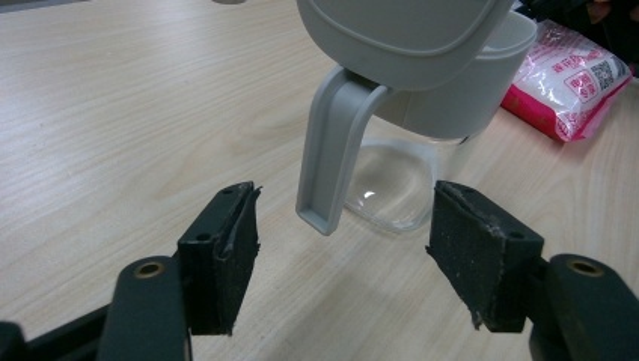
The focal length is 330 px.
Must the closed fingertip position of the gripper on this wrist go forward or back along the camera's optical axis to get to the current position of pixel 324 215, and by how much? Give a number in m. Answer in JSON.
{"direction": "forward", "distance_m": 0.027}

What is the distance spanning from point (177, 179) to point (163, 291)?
0.144m

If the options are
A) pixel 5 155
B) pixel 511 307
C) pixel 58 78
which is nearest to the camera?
pixel 511 307

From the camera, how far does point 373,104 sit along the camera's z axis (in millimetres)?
112

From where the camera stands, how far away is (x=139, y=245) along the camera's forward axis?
6.24 inches

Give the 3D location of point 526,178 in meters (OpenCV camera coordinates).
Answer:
(0.146, -0.002, 0.229)

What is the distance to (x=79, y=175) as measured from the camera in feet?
0.609

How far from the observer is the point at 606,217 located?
20.9 centimetres

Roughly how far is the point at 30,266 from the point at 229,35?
0.283 meters

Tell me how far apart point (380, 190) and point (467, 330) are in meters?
0.089

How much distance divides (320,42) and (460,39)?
0.050 m

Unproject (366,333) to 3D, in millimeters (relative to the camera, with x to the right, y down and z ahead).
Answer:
(20, 66, 141)

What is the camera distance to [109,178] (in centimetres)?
18.7

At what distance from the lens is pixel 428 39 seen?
0.301 ft

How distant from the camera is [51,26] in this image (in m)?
0.313

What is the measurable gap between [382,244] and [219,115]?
5.98 inches

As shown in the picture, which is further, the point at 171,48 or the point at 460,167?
the point at 171,48

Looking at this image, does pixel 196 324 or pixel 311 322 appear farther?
pixel 311 322

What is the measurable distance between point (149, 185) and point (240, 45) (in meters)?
0.203

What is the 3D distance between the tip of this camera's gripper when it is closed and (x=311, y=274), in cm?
6.0

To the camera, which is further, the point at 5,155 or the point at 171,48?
the point at 171,48

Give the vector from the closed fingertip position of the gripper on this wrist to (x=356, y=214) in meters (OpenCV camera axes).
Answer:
(0.011, 0.012, 0.075)

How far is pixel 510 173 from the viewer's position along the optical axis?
23.1cm

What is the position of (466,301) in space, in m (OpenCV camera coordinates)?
(0.037, 0.031, 0.083)

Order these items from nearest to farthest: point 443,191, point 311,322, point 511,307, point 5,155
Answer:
point 511,307 → point 443,191 → point 311,322 → point 5,155

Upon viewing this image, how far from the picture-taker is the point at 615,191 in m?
0.228

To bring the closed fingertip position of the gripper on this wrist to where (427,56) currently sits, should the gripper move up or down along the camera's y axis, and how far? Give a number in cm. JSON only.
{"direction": "up", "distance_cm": 4.3}
